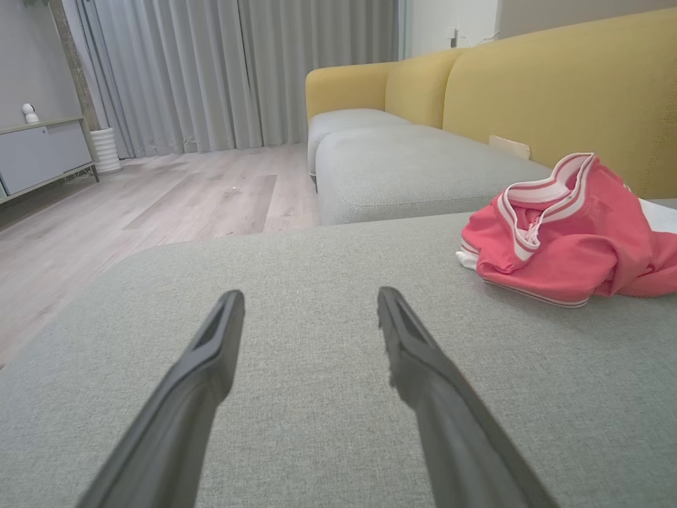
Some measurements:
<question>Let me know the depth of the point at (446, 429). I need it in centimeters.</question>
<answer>6.5 cm from the camera.</answer>
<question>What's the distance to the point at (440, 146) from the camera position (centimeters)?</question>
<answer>106.9 cm, roughly.</answer>
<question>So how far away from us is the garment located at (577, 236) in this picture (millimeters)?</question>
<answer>294 mm or so.</answer>
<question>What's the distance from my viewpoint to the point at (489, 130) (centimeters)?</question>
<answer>Depth: 127.6 cm.</answer>
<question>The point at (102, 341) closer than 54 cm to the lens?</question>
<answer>Yes</answer>
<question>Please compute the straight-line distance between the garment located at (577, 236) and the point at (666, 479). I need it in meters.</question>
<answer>Estimated: 0.174 m.</answer>
